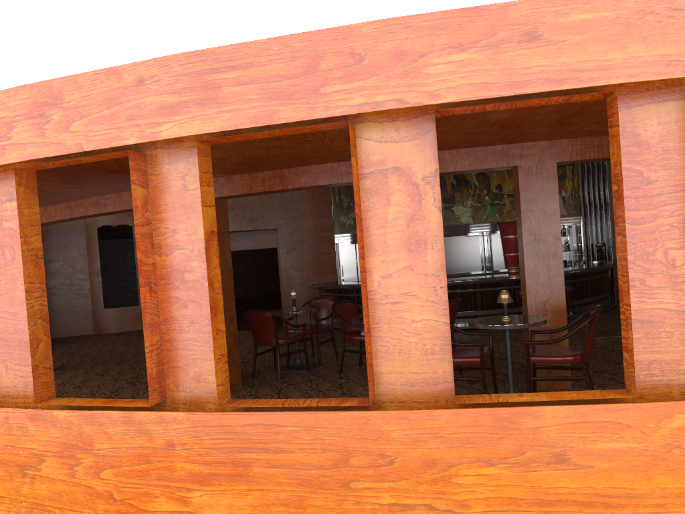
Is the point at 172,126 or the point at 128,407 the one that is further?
the point at 128,407

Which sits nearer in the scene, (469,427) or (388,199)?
(469,427)

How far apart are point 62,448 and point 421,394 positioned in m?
2.12

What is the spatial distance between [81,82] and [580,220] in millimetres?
13836

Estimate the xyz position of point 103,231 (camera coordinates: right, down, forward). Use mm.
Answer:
(-7544, -1051, 18712)

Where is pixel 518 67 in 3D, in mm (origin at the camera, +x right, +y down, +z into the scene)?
(820, -920, 2758)

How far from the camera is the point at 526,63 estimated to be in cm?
275

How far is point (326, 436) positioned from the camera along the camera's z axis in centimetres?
300

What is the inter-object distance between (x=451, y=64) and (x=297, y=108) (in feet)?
2.55

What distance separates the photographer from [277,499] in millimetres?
3079

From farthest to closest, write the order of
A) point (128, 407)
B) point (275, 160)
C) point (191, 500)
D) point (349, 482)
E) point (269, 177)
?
point (269, 177) > point (275, 160) > point (128, 407) > point (191, 500) > point (349, 482)

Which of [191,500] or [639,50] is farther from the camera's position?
[191,500]

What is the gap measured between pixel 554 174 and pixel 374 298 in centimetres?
297

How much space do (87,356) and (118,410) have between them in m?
6.72

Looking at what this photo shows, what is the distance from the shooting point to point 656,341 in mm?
2924

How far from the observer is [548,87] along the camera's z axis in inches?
108

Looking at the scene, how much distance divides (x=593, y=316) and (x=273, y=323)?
344cm

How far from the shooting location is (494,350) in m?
7.51

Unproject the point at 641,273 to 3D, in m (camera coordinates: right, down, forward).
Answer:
(1.47, 0.04, 2.92)

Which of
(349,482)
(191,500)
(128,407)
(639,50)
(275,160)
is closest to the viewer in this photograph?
(639,50)

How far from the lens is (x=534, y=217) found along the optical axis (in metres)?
5.36

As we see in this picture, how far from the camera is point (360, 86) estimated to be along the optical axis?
289cm

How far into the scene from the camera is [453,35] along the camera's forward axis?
2799mm
